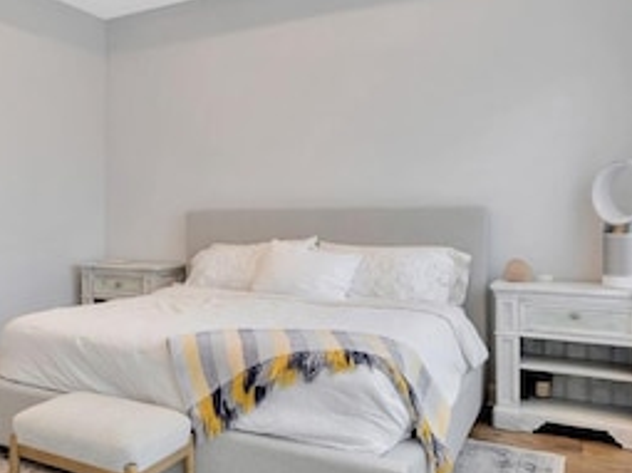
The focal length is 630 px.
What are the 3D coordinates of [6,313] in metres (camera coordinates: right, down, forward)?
(-2.25, 0.56, 4.16)

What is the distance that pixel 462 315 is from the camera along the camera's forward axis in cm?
360

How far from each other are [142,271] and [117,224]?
2.56 feet

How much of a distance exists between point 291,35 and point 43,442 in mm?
3363

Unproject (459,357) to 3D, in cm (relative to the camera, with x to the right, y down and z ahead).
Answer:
(63, 57, 319)

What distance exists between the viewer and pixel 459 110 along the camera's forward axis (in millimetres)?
4162

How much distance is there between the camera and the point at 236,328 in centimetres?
264

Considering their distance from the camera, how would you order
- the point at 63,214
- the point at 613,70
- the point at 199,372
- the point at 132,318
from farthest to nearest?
the point at 63,214 → the point at 613,70 → the point at 132,318 → the point at 199,372

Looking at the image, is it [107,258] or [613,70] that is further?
[107,258]

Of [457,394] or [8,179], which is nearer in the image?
[457,394]

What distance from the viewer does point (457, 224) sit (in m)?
4.05

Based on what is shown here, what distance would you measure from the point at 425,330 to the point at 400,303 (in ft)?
2.04

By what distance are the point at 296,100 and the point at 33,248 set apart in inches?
88.7

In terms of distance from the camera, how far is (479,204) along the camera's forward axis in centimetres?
414

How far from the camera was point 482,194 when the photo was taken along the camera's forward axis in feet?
13.6

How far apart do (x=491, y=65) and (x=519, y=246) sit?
1101 millimetres

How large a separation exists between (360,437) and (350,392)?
149 mm

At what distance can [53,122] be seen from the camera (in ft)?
15.1

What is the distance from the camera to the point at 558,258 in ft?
13.2

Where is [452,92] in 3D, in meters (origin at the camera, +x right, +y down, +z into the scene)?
(0.79, -0.90, 4.18)

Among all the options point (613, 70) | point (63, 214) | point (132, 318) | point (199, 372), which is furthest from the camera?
point (63, 214)

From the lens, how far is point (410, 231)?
13.6ft

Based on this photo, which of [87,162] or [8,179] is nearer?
[8,179]
